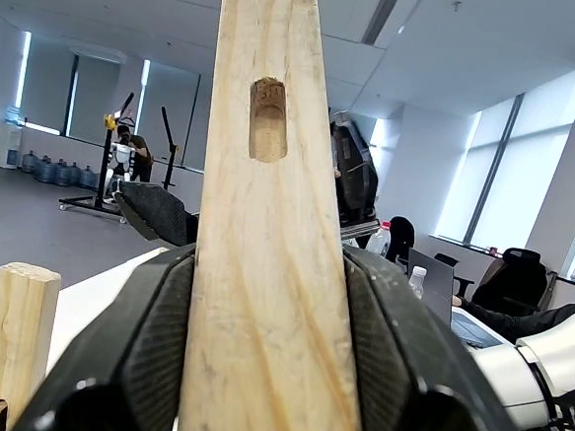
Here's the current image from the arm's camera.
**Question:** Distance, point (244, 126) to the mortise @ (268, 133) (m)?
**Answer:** 0.011

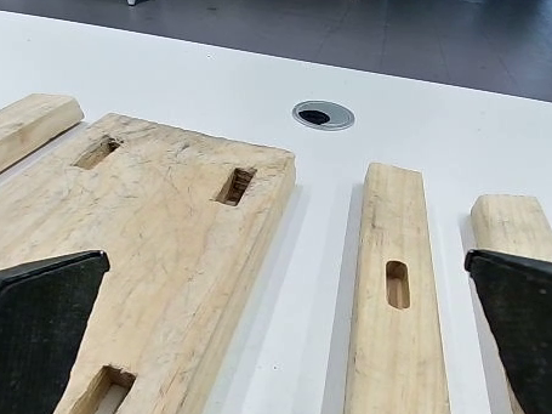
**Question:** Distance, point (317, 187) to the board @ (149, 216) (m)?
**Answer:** 0.121

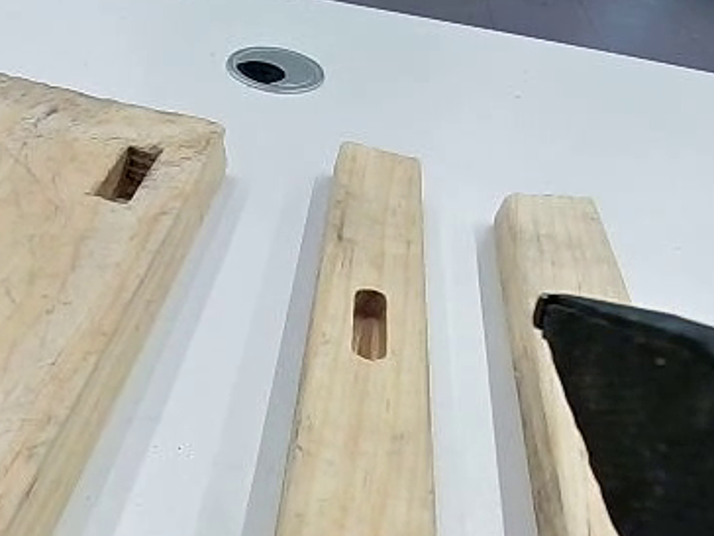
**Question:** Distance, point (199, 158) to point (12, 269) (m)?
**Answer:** 0.087

